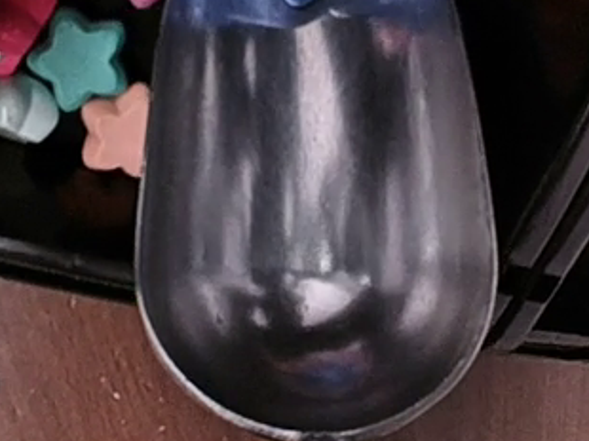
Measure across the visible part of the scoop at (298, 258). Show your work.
True span: about 6.0 cm
Edge pixels: (140, 283), (493, 229)
Span in the image = sqrt((493 - 140)^2 + (283 - 229)^2) = 357 px
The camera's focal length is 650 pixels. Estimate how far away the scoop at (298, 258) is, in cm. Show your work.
Distance from the camera = focal length * true span / span in the image = 650 * 6.0 / 357 = 10.9 cm
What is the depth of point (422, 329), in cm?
9.8
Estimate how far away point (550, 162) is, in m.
0.112
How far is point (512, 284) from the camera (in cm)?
11.8
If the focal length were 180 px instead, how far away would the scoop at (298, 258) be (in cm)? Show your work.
Distance from the camera = focal length * true span / span in the image = 180 * 6.0 / 357 = 3.0 cm
